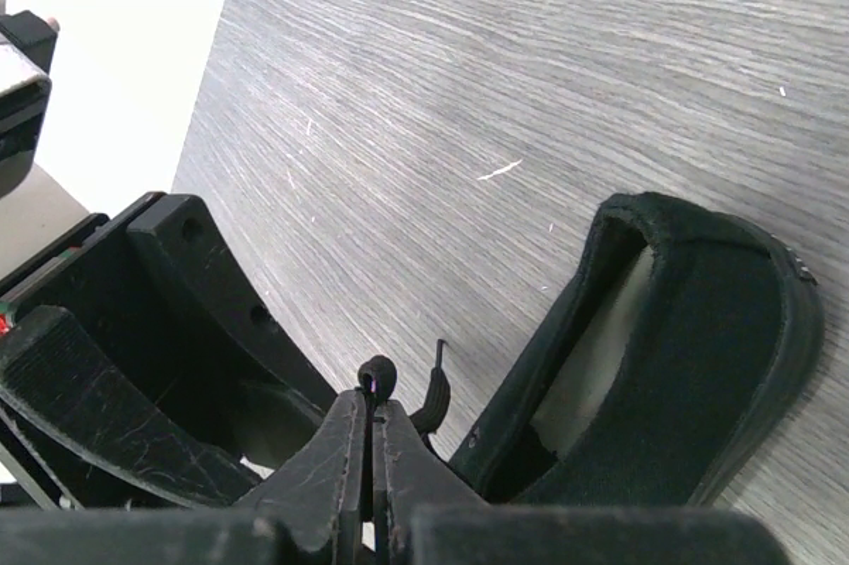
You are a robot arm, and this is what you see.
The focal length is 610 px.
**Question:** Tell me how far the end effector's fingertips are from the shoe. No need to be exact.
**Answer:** approx. 7 centimetres

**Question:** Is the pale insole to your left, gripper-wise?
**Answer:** no

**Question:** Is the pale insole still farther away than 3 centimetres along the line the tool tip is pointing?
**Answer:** no

